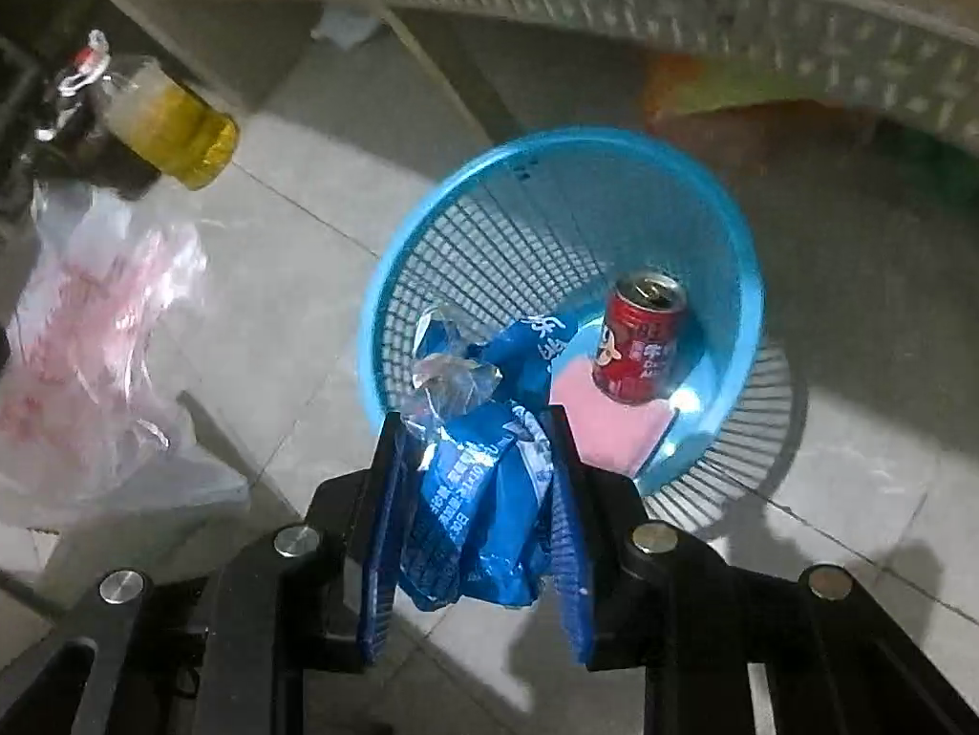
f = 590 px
Can you tell whether the red drink can at (644, 313) is broader than 4 inches? Reply YES or NO. NO.
Measure longest side of the red drink can at (644, 313). Tell me briefly. It's 4.1 inches long.
If I'm looking through this camera, how far away is the red drink can at (644, 313)? Tell me briefly. It's about 16.2 inches away.
